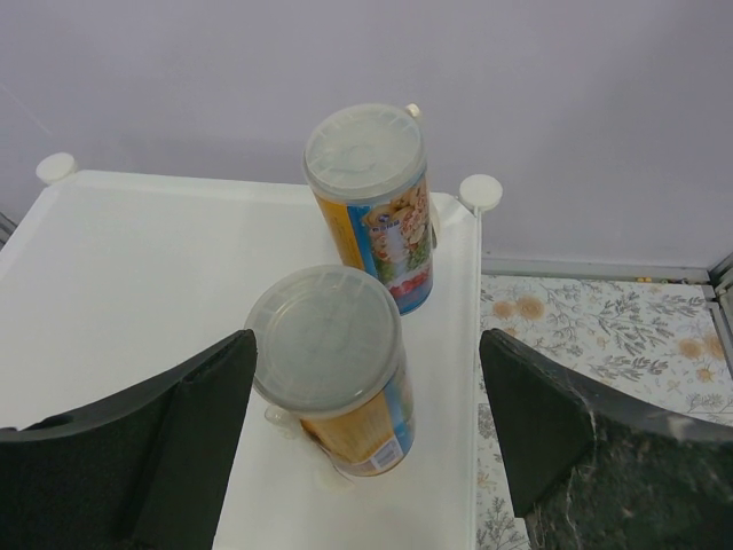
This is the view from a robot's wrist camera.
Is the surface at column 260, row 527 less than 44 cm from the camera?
yes
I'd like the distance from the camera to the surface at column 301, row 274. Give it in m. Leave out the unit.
0.195
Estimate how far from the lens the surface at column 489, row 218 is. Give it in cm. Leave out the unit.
64.0
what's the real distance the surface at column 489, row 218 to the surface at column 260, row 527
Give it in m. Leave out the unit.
0.503
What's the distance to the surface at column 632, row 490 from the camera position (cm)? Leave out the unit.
6.2
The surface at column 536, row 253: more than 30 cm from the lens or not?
yes
